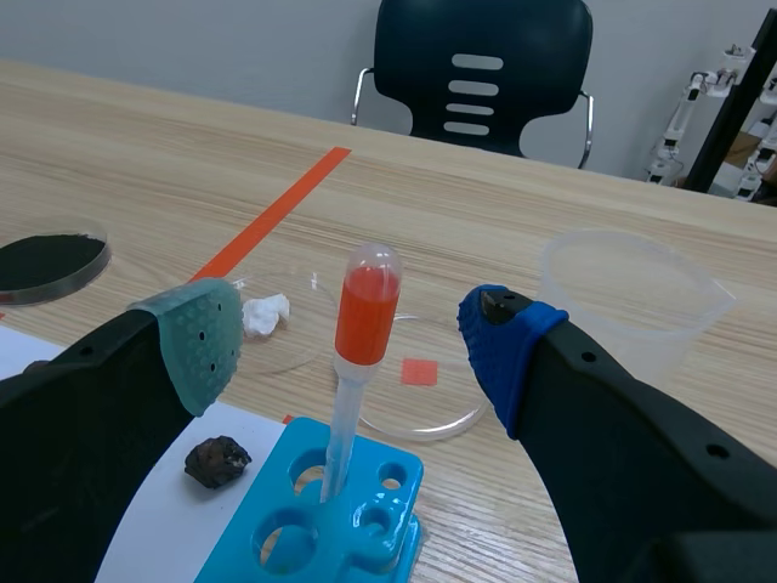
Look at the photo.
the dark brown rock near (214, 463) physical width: 2.3cm
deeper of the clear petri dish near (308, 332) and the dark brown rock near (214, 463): The clear petri dish
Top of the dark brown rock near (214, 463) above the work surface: 2.1cm
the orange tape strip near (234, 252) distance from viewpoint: 36.2cm
